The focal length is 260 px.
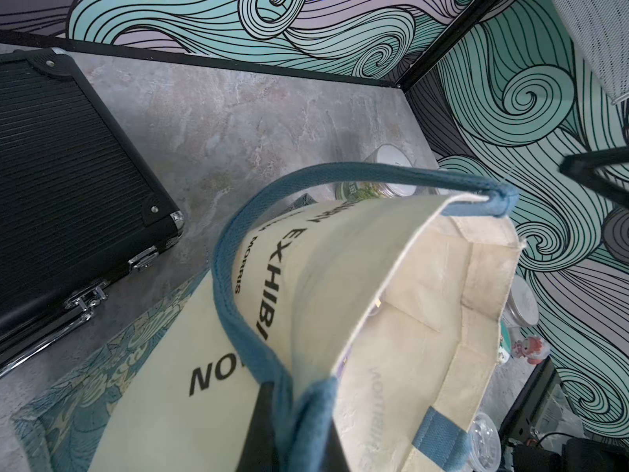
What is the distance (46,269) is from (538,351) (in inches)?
30.76

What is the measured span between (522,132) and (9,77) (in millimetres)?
856

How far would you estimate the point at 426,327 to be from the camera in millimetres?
297

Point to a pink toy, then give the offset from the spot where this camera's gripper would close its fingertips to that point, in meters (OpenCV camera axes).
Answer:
(529, 347), offset (0.446, 0.163, 0.492)

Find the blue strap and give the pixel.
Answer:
[225, 263]

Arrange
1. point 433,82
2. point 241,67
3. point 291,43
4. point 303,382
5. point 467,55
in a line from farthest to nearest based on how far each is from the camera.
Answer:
point 433,82 → point 467,55 → point 291,43 → point 241,67 → point 303,382

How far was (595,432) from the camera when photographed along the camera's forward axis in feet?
2.21

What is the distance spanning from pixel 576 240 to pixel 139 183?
824 millimetres

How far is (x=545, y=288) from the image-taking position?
68.3 cm

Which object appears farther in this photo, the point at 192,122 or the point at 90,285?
the point at 192,122

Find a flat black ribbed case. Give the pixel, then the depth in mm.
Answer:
(17,184), 187 mm

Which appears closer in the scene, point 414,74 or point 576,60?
point 576,60

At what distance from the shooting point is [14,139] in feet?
0.64

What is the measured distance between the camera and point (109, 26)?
335mm

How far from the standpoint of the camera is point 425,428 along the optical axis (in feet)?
0.81

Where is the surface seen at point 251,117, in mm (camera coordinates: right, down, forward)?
(-105, -181, 428)

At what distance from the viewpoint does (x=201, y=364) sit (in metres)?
0.12

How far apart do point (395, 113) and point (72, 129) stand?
2.176 feet

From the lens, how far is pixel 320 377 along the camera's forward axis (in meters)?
0.08

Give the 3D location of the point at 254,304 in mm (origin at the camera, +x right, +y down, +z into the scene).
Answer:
(-29, 31, 123)
